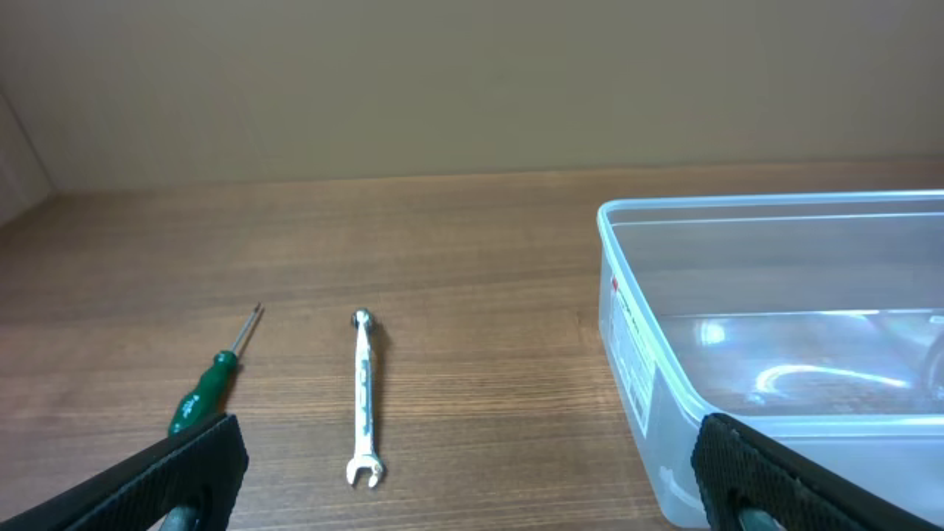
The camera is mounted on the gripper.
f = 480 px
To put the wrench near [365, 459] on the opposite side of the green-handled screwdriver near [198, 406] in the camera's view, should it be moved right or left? left
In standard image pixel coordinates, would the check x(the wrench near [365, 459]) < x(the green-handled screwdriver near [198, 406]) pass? no
